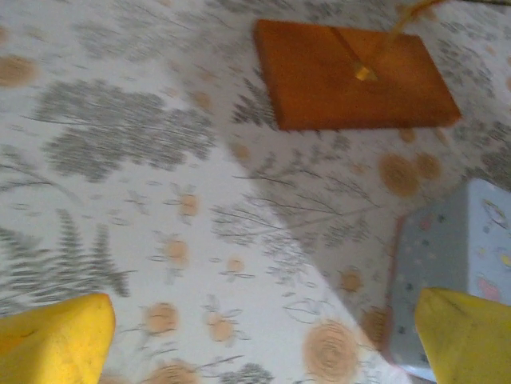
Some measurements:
To center the gripper's aim on the orange-brown wooden block at <316, 92>, which vertical direction in the camera picture?
A. down B. up
=> B.
Quick one: lateral offset from the jaws to the pale blue rectangular cartoon-printed tin at <453, 244>?
A. left by 12.2 cm B. right by 12.2 cm
=> B.
Please report the distance between the lens and the pale blue rectangular cartoon-printed tin at <453, 244>.
A. 10.3 cm B. 19.6 cm C. 37.3 cm D. 71.1 cm
=> B.
